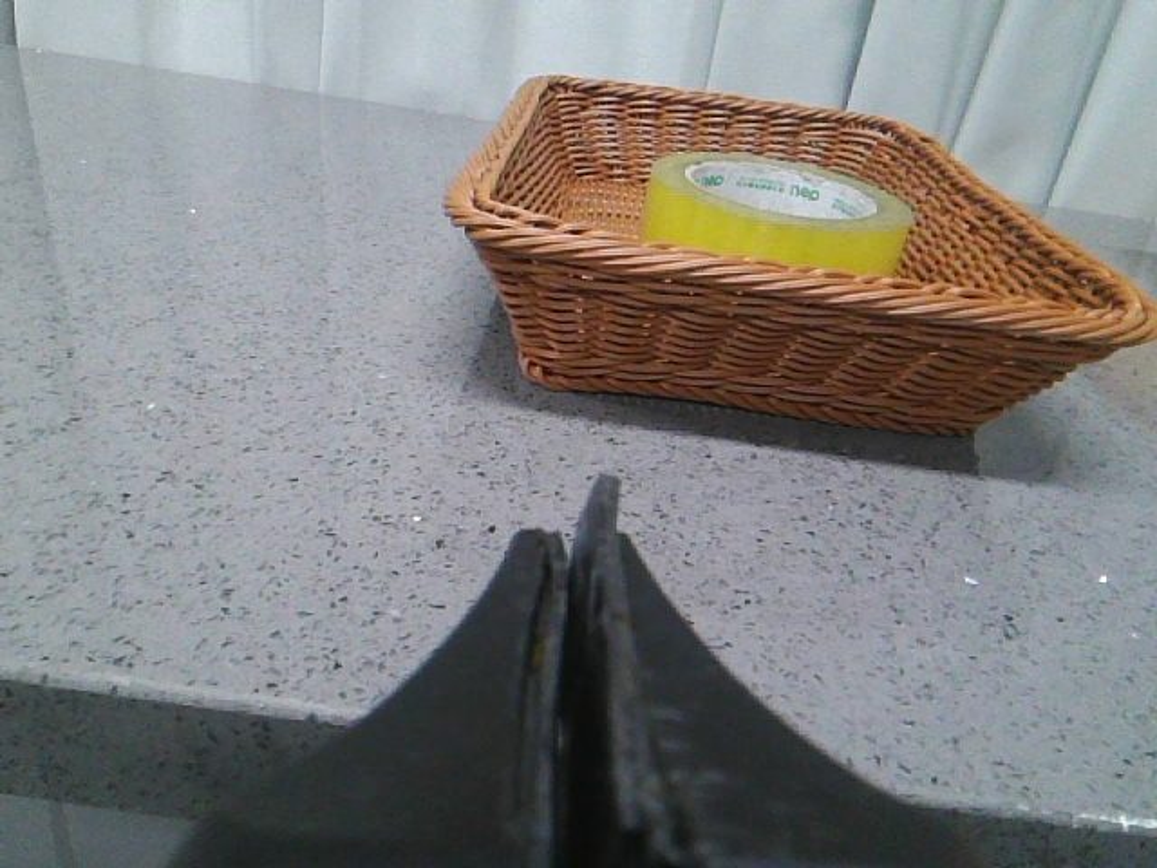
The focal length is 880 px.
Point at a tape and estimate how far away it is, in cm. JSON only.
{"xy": [801, 225], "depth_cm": 33.4}
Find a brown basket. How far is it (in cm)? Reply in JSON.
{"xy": [998, 306], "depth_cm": 27.3}
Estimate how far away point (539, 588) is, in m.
0.103
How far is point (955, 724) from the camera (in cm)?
20.6
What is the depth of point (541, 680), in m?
0.088
